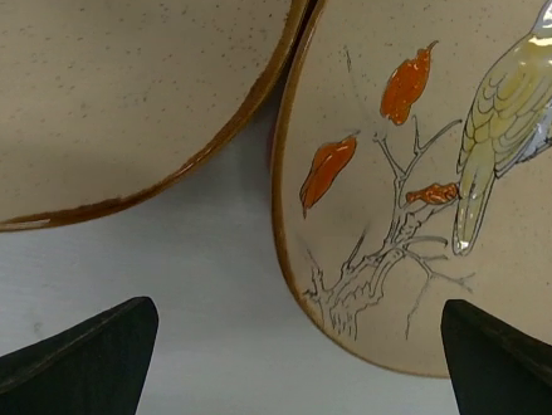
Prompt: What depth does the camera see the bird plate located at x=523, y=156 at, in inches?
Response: Roughly 7.2 inches from the viewpoint.

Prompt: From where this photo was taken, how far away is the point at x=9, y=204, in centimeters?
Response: The depth is 14.5 centimeters.

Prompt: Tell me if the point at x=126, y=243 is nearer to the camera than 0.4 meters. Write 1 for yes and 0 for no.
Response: 1

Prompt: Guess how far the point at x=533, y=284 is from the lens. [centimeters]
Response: I'd say 20.6 centimeters.

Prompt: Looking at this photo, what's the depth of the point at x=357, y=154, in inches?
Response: Close to 6.5 inches.

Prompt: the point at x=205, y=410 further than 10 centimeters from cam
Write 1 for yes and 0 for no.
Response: 1

